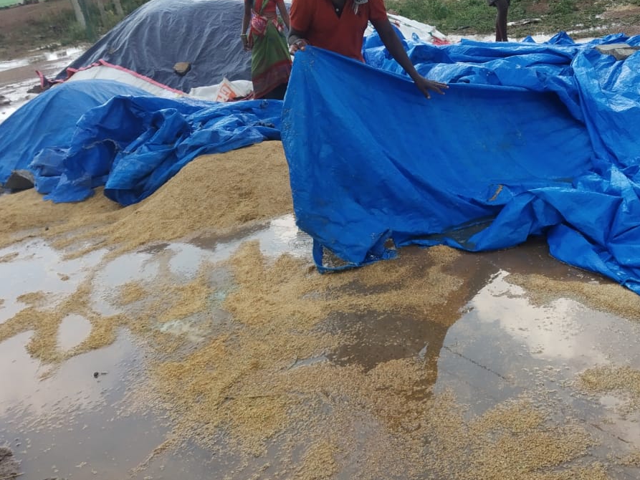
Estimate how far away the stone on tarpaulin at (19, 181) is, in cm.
522.7
